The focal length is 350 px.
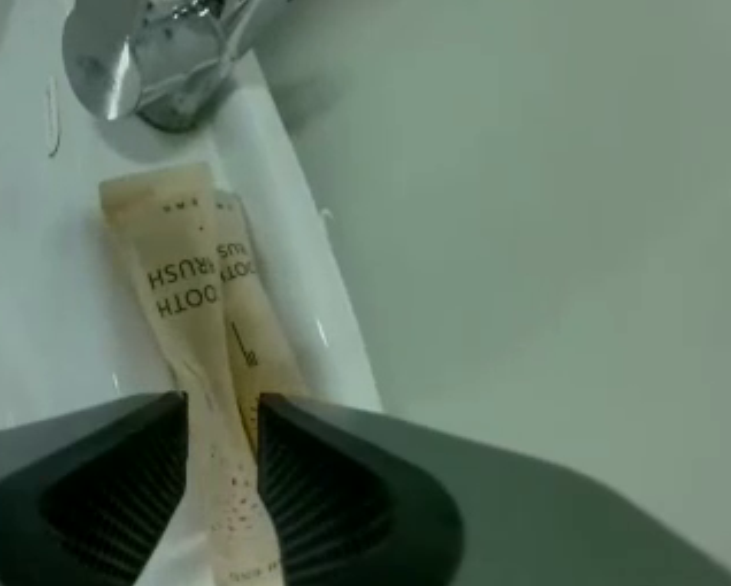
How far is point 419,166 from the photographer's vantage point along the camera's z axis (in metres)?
0.317

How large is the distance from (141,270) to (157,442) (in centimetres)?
7.2

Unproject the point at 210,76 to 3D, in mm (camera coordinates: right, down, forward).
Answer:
(-72, -111, 142)

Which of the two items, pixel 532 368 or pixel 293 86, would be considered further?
pixel 293 86

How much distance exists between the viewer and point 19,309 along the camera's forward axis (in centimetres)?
13.7

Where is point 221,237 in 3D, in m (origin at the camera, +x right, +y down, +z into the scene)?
(-0.064, -0.025, 0.148)

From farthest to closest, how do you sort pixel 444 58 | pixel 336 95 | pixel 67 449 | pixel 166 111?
pixel 336 95 > pixel 444 58 > pixel 166 111 > pixel 67 449

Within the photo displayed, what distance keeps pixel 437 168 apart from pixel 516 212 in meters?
0.075

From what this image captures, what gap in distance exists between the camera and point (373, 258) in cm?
34.7

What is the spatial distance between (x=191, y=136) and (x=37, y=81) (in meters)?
0.116

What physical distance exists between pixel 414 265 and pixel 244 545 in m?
0.257

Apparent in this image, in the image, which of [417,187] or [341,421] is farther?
[417,187]

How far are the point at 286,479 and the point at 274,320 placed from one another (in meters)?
0.081

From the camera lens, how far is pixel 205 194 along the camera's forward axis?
14.0 cm

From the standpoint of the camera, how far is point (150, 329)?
134 mm

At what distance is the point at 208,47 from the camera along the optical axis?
0.114m

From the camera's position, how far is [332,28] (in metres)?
0.320

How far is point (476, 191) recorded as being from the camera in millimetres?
302

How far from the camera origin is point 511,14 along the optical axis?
0.253 meters

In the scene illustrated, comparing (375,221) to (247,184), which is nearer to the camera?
(247,184)

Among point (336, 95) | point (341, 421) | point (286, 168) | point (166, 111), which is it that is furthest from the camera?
point (336, 95)

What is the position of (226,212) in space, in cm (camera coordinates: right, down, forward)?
(-6.6, -3.9, 15.5)

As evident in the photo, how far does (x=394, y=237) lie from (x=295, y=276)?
0.177 m
